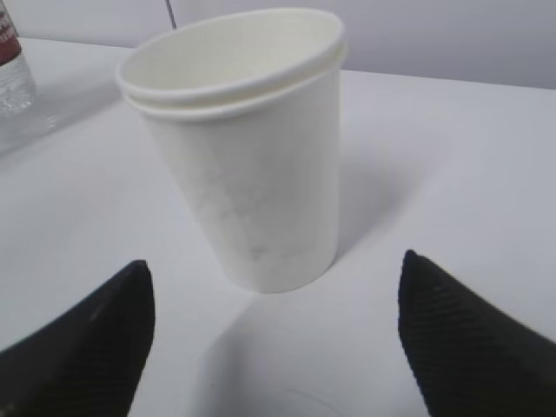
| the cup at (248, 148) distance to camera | 120 mm |
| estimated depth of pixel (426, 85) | 293 mm |
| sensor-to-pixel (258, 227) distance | 146 mm |
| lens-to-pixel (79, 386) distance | 74 mm |
